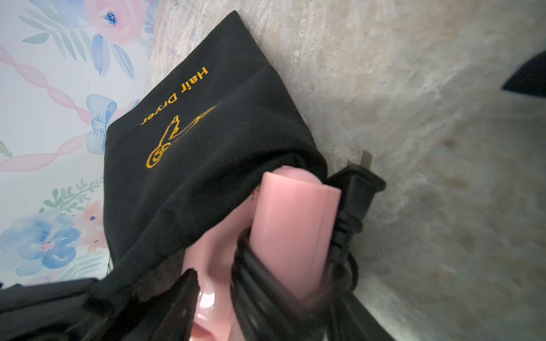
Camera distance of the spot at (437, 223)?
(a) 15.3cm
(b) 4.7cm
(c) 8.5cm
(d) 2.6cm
(c) 8.5cm
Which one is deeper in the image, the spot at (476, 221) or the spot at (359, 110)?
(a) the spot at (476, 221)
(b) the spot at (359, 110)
(b) the spot at (359, 110)
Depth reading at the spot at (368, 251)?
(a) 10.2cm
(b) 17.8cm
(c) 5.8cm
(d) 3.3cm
(a) 10.2cm
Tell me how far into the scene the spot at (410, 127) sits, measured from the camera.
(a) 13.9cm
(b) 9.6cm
(b) 9.6cm
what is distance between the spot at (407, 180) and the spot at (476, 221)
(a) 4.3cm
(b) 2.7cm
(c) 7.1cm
(b) 2.7cm
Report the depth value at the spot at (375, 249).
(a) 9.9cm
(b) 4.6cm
(a) 9.9cm
